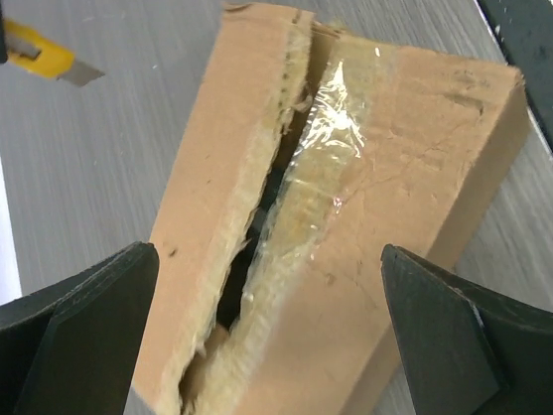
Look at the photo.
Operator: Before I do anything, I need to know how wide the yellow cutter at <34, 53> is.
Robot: It measures about 2.1 cm.
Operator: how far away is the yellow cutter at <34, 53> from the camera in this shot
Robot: I'd estimate 21.3 cm.
